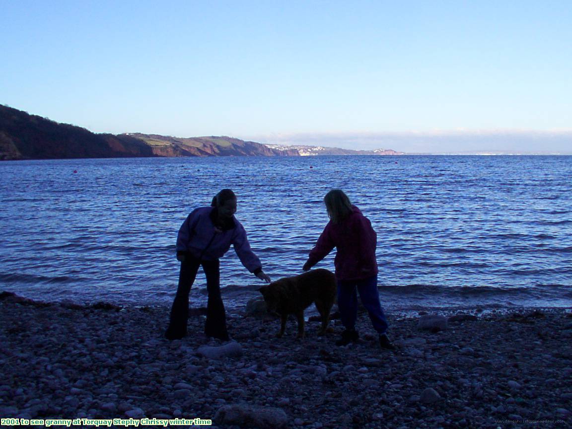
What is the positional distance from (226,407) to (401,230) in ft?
51.5

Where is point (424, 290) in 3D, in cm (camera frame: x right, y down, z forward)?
(304, 167, 1099)

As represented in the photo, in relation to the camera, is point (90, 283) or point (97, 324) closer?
point (97, 324)

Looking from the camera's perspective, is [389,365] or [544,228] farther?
[544,228]

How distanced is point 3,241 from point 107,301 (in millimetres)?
9467

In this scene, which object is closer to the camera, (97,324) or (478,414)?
(478,414)

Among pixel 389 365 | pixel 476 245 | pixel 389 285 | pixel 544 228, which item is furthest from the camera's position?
pixel 544 228

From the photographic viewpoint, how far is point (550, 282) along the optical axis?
449 inches

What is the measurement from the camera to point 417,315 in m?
9.29

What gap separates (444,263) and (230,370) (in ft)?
30.0

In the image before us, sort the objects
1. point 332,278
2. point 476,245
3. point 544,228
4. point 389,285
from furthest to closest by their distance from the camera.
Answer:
point 544,228 > point 476,245 > point 389,285 > point 332,278

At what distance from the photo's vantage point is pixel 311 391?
5.09 meters

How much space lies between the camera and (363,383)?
526 centimetres

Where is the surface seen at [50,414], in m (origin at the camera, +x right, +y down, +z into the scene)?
(-1.97, 1.68, 4.20)

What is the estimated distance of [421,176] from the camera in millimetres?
60594

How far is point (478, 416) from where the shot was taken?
442 centimetres

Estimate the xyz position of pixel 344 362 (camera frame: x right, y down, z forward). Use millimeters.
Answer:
(708, 1783, 6043)

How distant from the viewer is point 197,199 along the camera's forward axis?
112ft

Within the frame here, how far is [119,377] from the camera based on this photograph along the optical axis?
5320mm

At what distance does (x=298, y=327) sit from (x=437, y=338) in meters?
2.02

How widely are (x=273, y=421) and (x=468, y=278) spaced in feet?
29.2

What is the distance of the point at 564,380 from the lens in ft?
17.4

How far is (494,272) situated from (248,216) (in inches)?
538
